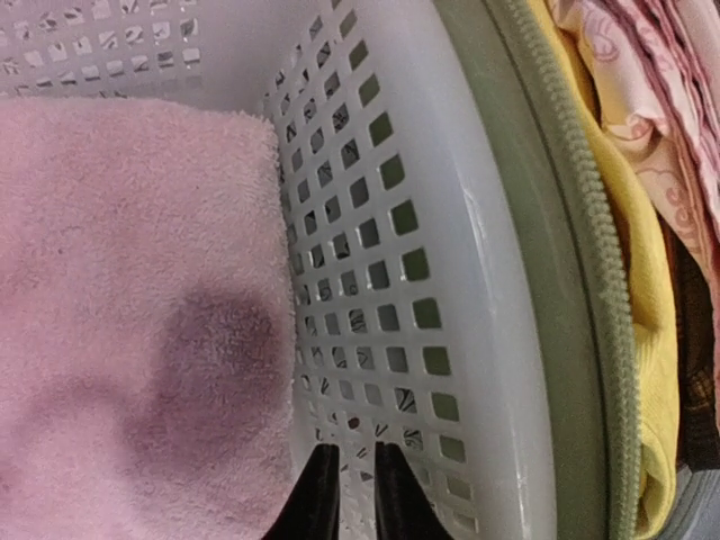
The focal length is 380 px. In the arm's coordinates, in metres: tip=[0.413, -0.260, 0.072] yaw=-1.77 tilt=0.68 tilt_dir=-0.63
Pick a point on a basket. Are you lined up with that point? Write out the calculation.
Basket: pixel (403, 210)
Spot straight below the gripper: (334, 436)
Offset right in the picture: about -0.002 m
Offset up in the picture: about 0.058 m
Picture right, in the arm's axes = (cos(yaw), sin(yaw)) = (cos(-1.77), sin(-1.77)) = (-0.198, -0.980)
Picture up, in the arm's axes = (-sin(yaw), cos(yaw)) = (0.980, -0.198)
Move = offset right * picture right + offset up * picture up = -0.002 * (-0.198, -0.980) + 0.058 * (0.980, -0.198) = (0.057, -0.010) m
Goal = tip + move = (0.413, -0.260) + (0.057, -0.010) = (0.470, -0.270) m
Length of the move = sqrt(0.057^2 + (-0.010)^2) = 0.058 m
Lined up (within 0.02 m)? 0.058 >= 0.02, so no
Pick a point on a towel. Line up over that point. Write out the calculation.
Towel: pixel (149, 329)
Spot straight below the gripper: (334, 436)
Offset right in the picture: about -0.059 m
Offset up in the picture: about 0.034 m
Picture right, in the arm's axes = (cos(yaw), sin(yaw)) = (cos(-1.77), sin(-1.77)) = (-0.198, -0.980)
Picture up, in the arm's axes = (-sin(yaw), cos(yaw)) = (0.980, -0.198)
Move = offset right * picture right + offset up * picture up = -0.059 * (-0.198, -0.980) + 0.034 * (0.980, -0.198) = (0.045, 0.051) m
Goal = tip + move = (0.413, -0.260) + (0.045, 0.051) = (0.458, -0.209) m
Length of the move = sqrt(0.045^2 + 0.051^2) = 0.068 m
Lined up already (within 0.02 m)? 0.068 >= 0.02, so no
